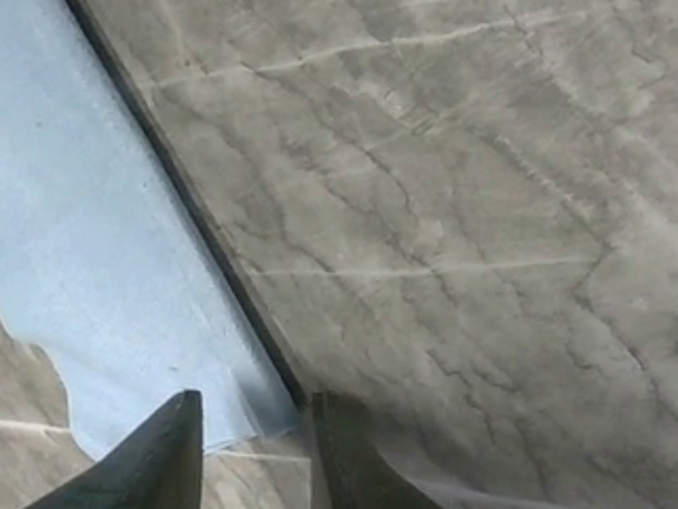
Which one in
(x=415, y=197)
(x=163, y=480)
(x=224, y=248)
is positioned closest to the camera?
(x=163, y=480)

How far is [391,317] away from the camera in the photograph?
0.443 feet

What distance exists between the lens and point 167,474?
10.9 cm

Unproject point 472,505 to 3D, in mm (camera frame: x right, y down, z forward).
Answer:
(23, 43, 141)

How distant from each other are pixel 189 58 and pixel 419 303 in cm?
5.5

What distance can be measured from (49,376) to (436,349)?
0.339 ft

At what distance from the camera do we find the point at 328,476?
0.335 feet

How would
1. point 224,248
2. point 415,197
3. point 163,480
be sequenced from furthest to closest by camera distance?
1. point 224,248
2. point 415,197
3. point 163,480

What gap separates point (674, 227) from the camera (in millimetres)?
108

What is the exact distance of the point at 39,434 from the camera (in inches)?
8.00

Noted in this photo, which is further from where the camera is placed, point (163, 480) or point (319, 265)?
point (319, 265)

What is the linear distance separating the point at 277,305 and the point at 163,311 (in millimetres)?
28

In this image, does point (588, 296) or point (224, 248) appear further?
point (224, 248)

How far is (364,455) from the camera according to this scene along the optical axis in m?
0.11

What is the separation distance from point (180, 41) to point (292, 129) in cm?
2.4

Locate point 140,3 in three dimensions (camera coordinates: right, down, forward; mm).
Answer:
(-33, -41, 137)

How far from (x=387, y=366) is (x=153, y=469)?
0.163 feet

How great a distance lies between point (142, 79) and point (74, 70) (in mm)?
16

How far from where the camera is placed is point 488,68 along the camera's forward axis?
113 millimetres

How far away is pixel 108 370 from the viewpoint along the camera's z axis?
0.18 m

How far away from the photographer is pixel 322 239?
0.14 metres

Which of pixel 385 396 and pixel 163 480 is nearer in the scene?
pixel 163 480

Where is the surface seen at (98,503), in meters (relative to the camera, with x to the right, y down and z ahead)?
(-0.027, 0.028, 0.089)
